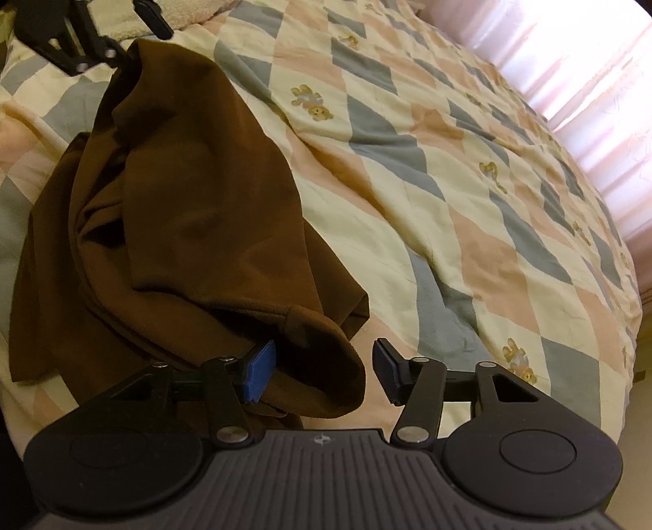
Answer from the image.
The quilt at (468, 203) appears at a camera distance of 40.0 cm.
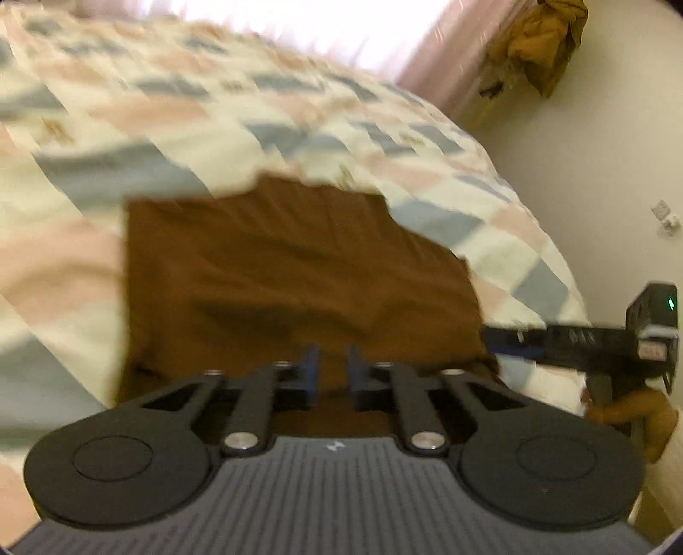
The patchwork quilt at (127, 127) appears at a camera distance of 29.5 cm.
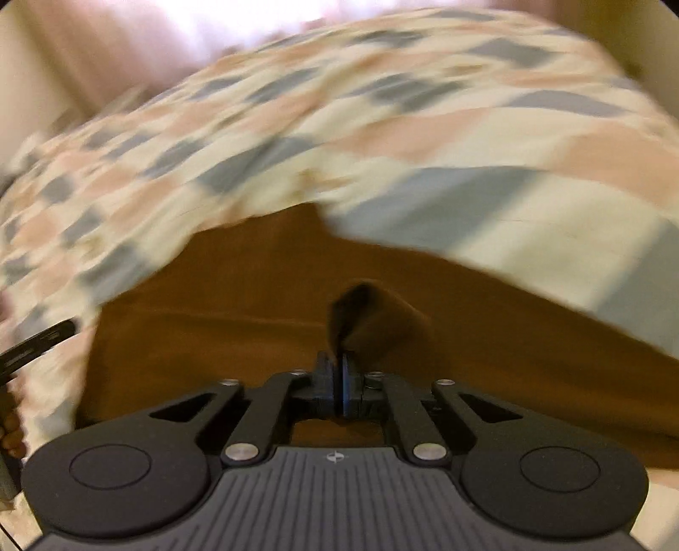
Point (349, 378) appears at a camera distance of 10.4 cm.
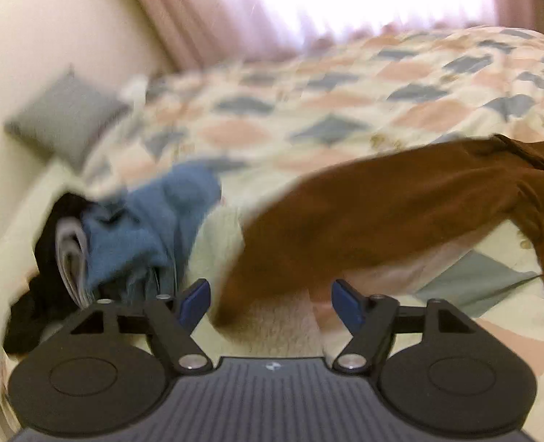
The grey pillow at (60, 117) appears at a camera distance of 67.7 cm.
